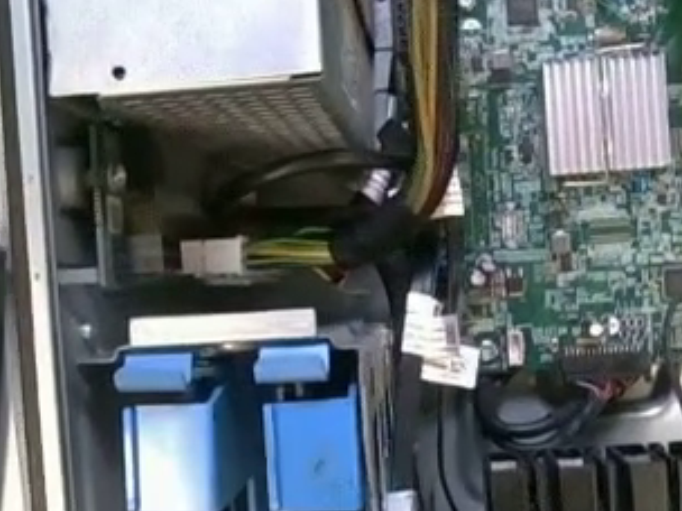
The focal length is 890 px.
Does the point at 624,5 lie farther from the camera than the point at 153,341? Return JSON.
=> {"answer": true}
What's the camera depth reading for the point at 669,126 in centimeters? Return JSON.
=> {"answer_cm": 33.1}
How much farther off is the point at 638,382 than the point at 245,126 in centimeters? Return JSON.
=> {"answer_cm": 8.8}
